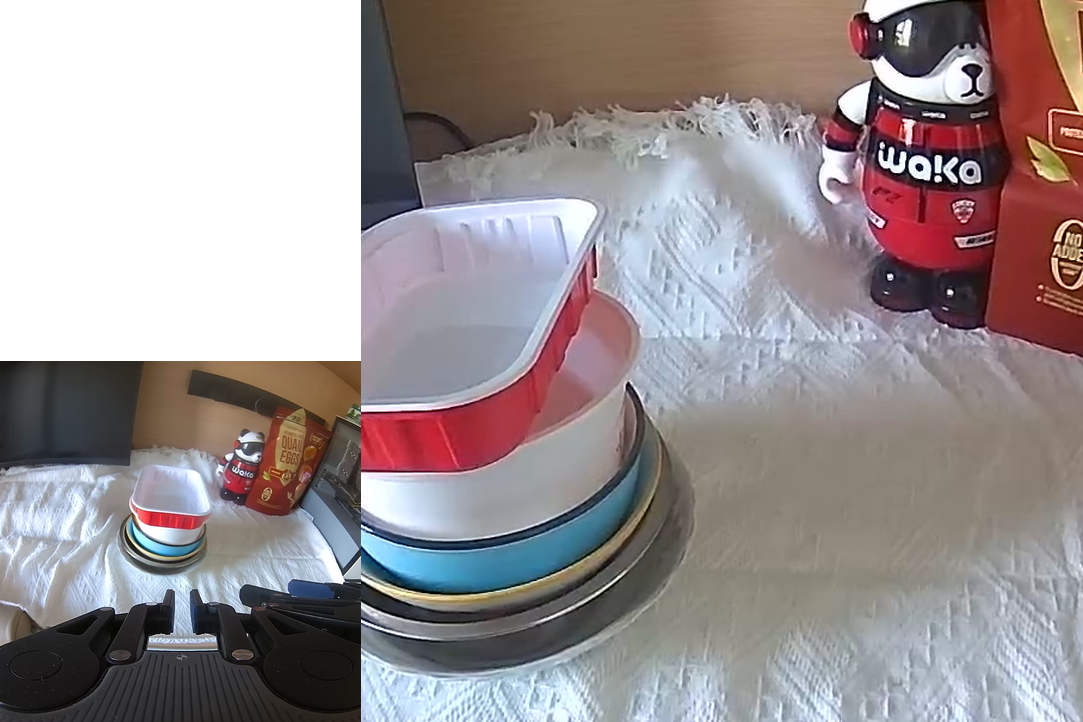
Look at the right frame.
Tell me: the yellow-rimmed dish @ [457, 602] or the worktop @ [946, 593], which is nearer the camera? The yellow-rimmed dish.
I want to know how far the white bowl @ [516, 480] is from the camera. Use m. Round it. Approximately 0.32 m.
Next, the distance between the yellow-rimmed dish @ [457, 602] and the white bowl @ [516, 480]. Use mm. Approximately 61 mm.
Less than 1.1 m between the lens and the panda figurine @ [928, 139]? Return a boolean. True
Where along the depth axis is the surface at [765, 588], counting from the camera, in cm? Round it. Approximately 42 cm.
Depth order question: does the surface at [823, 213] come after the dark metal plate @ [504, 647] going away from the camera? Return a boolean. True
